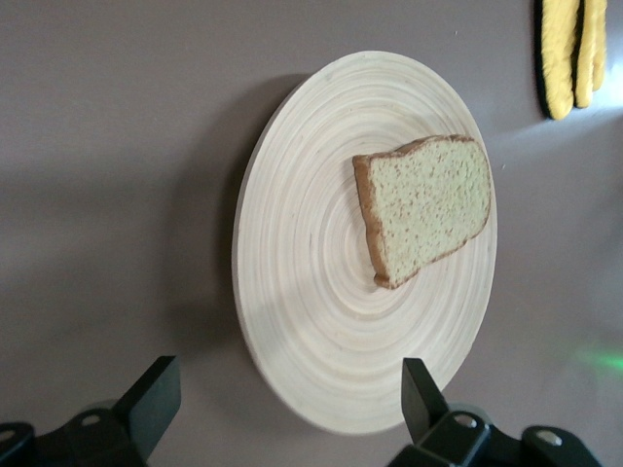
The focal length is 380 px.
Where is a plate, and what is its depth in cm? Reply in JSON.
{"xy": [329, 336], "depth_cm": 30.4}
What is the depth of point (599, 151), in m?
0.73
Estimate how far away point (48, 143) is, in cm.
19.7
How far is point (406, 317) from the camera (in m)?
0.36
